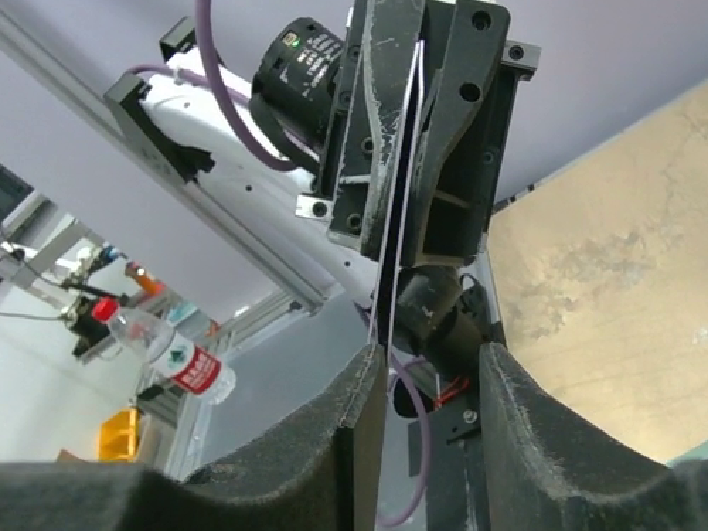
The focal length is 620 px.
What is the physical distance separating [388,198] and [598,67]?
26.42 inches

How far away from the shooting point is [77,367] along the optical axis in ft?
10.27

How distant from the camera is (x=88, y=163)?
1023 mm

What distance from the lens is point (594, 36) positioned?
2.358 ft

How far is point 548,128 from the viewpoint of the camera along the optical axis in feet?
2.62

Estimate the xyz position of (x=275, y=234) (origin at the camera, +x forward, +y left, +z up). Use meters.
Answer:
(0.926, 0.111, 0.045)

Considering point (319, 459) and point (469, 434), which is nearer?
point (319, 459)

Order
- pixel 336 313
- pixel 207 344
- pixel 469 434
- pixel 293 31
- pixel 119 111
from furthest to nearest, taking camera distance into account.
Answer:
pixel 207 344 > pixel 336 313 > pixel 469 434 > pixel 119 111 > pixel 293 31

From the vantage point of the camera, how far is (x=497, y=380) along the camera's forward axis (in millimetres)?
110

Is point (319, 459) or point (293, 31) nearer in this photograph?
point (319, 459)

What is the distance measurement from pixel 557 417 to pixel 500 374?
2.2 cm

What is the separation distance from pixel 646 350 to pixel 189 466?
2.200 feet

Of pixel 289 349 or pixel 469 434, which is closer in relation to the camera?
pixel 469 434

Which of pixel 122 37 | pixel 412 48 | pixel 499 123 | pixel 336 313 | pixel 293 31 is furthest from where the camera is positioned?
pixel 336 313

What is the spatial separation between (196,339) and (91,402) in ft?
6.89

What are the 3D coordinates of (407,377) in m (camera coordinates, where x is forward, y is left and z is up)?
(0.605, -0.054, -0.111)

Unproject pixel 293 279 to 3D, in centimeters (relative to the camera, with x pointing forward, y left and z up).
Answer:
(97.0, 8.9, -2.3)

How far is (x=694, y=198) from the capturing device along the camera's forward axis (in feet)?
1.92

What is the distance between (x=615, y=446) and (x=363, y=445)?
1.49 inches

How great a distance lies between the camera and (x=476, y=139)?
23.9 centimetres

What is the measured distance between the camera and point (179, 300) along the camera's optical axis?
4.994 ft

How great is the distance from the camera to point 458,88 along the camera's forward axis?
0.21 meters

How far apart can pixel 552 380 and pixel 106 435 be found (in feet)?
9.42
